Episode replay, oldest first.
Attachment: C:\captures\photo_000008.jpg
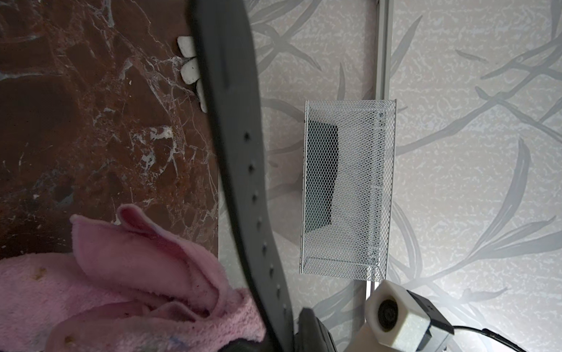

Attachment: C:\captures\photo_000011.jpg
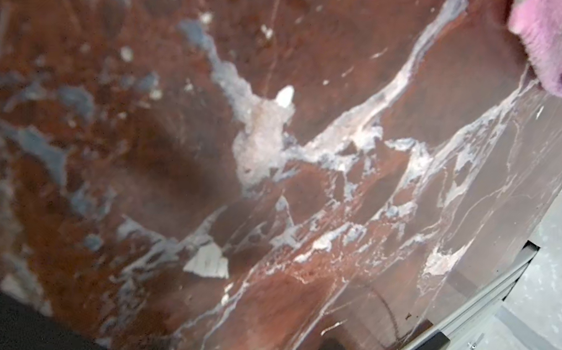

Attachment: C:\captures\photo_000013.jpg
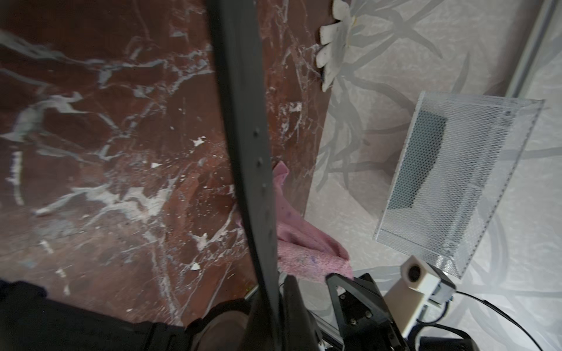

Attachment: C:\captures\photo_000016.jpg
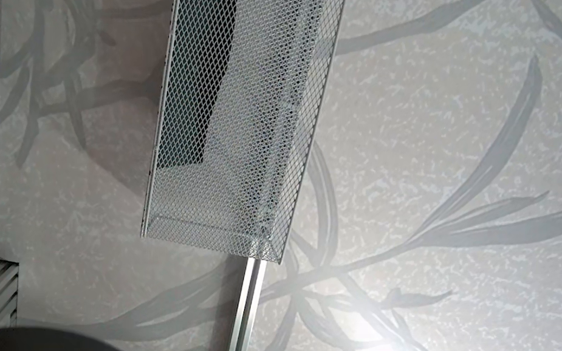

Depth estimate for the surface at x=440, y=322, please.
28.1 inches

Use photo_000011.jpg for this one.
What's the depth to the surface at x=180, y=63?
2.4 inches

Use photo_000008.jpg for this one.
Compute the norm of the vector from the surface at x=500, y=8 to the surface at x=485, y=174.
13.4 inches

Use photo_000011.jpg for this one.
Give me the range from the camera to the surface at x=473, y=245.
10.5 inches

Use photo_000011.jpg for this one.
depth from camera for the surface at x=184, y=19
2.3 inches

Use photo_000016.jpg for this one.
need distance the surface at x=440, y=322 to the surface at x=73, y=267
23.1 inches

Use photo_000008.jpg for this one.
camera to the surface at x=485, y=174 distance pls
21.1 inches

